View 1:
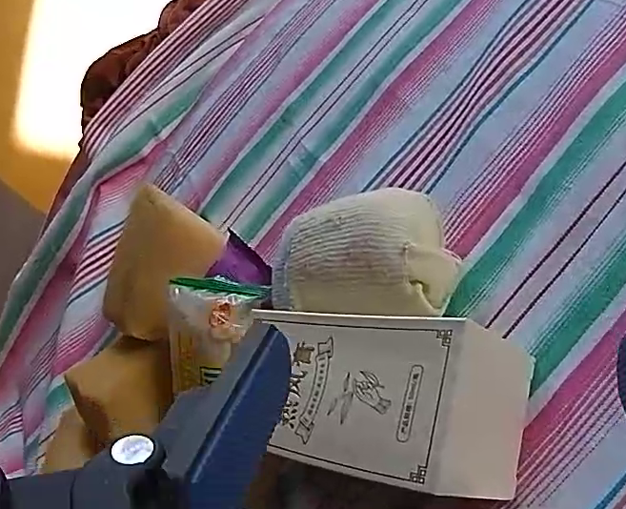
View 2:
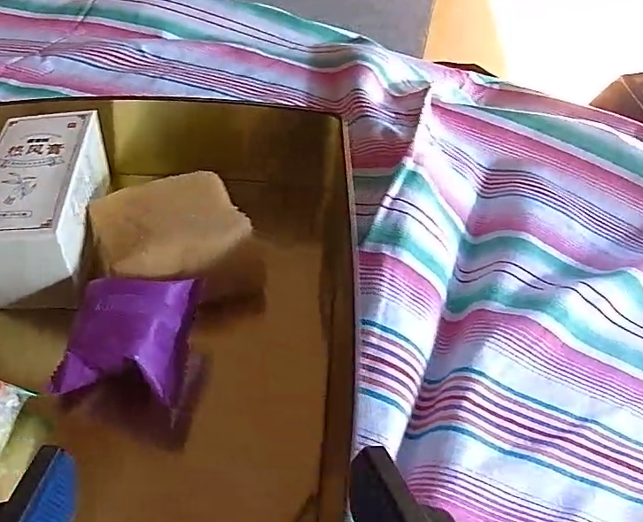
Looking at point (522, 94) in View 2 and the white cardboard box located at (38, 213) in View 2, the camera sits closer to the white cardboard box located at (38, 213) in View 2.
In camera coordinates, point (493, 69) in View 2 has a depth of 86.0 centimetres.
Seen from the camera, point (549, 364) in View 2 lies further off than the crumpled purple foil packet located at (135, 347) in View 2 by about 5.8 centimetres.
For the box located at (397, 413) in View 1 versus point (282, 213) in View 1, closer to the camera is the box located at (397, 413) in View 1.
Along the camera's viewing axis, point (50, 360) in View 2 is 21.4 centimetres out.
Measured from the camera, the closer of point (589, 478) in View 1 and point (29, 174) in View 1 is point (589, 478) in View 1.
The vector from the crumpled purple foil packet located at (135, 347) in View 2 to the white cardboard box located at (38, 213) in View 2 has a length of 7.5 centimetres.
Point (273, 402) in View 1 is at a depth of 11.1 centimetres.
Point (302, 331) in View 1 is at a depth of 20.3 centimetres.
